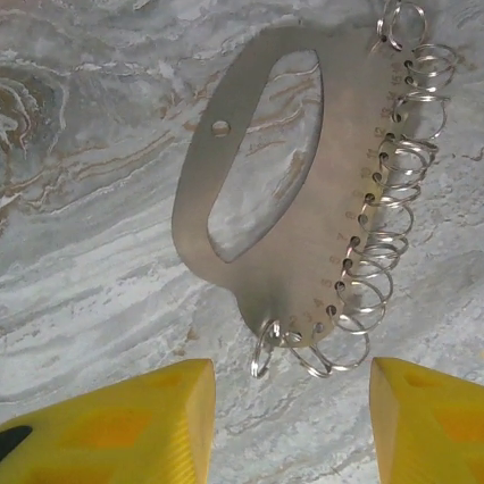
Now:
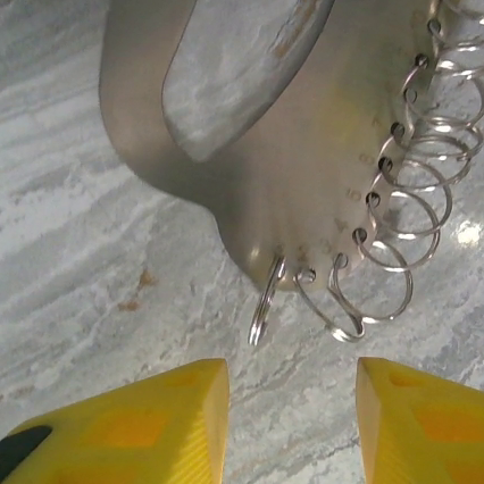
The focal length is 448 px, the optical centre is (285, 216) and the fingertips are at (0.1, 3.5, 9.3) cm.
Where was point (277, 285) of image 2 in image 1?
[274, 341]
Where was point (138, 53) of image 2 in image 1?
[194, 199]
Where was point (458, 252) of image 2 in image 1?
[409, 326]
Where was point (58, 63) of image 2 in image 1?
[151, 206]
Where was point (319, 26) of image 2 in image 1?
[303, 179]
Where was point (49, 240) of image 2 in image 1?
[136, 307]
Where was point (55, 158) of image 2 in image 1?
[144, 259]
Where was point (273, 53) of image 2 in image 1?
[274, 197]
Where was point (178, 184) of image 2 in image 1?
[213, 275]
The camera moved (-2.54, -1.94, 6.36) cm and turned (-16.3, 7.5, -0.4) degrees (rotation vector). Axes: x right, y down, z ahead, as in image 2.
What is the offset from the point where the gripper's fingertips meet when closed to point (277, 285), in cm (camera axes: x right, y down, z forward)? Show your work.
Match in image 1: (274, 341)
Lens distortion: small
Corrected for the turn = (274, 341) rotated by (16.3, -7.5, 0.4) degrees = (215, 211)
Shift in y = 211 - 285 = -74 px
Pixels from centre = 211 - 216 = -5 px
Depth = (focal length * move down - pixels from centre * move ahead) / shift = (448 * (-1.94) - (-5) * 6.36) / (-74) = (-869.12 - (-31.8)) / (-74) = -837.32 / (-74) = 11.3 cm
Right of the camera = (x - centre x) * depth / focal length = (277 - 285) * 11.3 / 448 = -0.2 cm
Down from the camera = (y - centre y) * depth / focal length = (285 - 216) * 11.3 / 448 = 1.7 cm
From the fingertips = (right, down, depth) - fingertips = (-0.2, 1.7, 11.3) - (0.1, 3.5, 9.3) = (-0.3, -1.8, 2.0) cm
Would closing now pinch that exact spot? no
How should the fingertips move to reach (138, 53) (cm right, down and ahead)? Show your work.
Match in image 1: (194, 199)
Lens distortion: small, but the shift is too small to rely on once the turn is undone
Estimated depth ≈ 10.6 cm
Right of the camera = (x - centre x) * depth / focal length = (138 - 285) * 10.6 / 448 = -3.5 cm
Down from the camera = (y - centre y) * depth / focal length = (53 - 216) * 10.6 / 448 = -3.9 cm
From the fingertips = (right, down, depth) - fingertips = (-3.5, -3.9, 10.6) - (0.1, 3.5, 9.3) = (-3.6, -7.4, 1.3) cm
Would closing now pinch that exact spot? no
